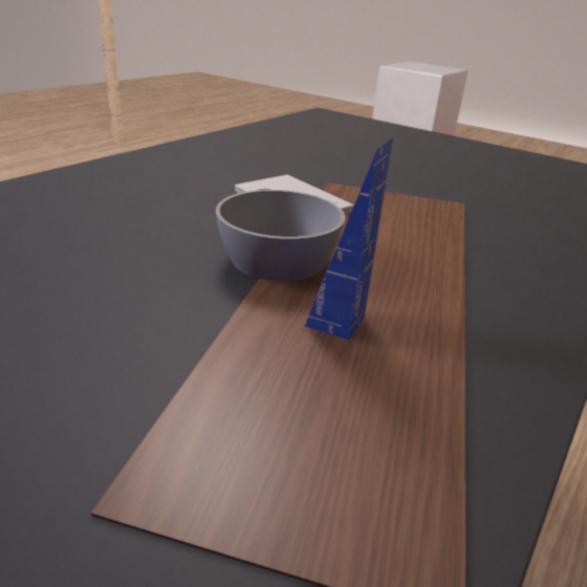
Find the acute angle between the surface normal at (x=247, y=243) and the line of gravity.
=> 80 degrees
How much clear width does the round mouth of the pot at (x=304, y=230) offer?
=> 126 mm
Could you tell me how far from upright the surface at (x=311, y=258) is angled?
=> 17 degrees
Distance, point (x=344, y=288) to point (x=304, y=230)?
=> 191 mm
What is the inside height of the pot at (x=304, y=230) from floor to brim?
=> 48 mm
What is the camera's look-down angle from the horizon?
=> 30 degrees
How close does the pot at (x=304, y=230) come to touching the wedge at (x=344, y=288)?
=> 43 mm
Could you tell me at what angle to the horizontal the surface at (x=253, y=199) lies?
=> 82 degrees
